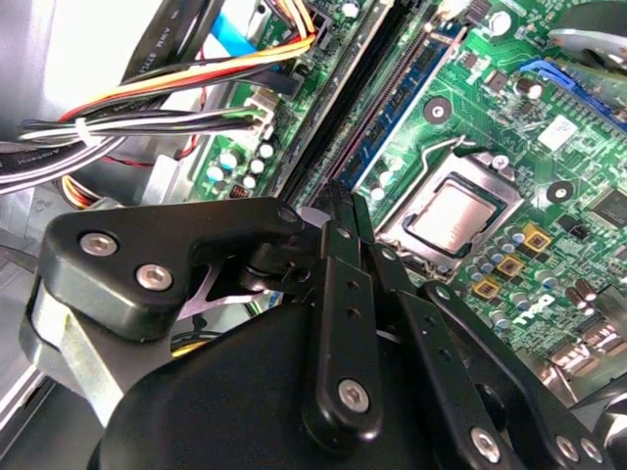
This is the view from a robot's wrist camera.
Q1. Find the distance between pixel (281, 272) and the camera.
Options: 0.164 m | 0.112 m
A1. 0.112 m

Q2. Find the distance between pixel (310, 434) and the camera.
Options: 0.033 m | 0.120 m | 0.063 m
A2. 0.063 m

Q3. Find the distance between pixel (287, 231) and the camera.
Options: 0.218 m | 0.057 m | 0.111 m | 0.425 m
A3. 0.111 m

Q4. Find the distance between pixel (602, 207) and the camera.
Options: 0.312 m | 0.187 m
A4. 0.187 m

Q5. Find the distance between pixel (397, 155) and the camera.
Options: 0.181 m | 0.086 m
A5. 0.181 m

